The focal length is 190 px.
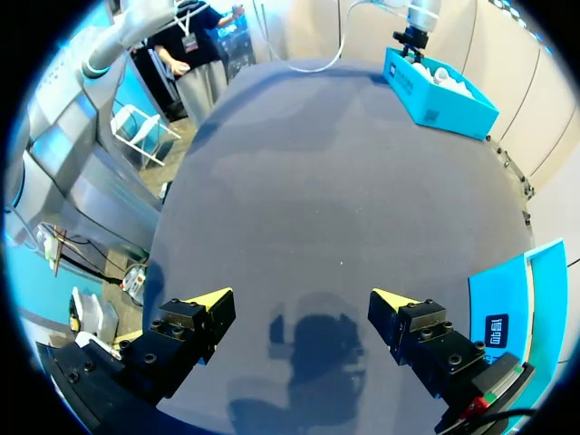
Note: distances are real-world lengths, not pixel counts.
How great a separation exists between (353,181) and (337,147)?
0.10 metres

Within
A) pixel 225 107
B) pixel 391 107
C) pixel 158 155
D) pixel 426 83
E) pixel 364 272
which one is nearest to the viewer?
pixel 364 272

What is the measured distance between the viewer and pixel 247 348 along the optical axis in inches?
9.40

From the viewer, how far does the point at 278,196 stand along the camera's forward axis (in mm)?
345

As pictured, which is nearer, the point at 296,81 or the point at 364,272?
the point at 364,272

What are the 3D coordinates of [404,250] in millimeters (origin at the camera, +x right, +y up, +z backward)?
(167, -45, -280)

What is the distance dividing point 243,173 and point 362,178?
0.24 metres

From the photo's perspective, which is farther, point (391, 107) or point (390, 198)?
point (391, 107)

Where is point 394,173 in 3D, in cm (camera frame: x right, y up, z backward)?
(18.4, 9.9, -34.4)

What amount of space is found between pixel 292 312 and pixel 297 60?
1.02m

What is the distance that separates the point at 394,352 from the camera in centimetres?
7.1

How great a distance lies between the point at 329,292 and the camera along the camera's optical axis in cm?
26.7

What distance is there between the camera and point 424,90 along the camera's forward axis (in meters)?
0.32

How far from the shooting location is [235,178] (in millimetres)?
373

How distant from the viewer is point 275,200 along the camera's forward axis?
1.118ft

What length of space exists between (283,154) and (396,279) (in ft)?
1.07

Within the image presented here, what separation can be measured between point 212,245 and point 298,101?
1.487 feet

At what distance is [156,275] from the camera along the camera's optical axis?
0.30m

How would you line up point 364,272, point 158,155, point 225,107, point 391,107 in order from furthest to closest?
point 158,155
point 225,107
point 391,107
point 364,272

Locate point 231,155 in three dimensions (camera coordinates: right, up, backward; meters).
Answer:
(-0.168, 0.158, -0.406)

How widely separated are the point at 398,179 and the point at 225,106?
581 millimetres

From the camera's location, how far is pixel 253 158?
39.4 centimetres
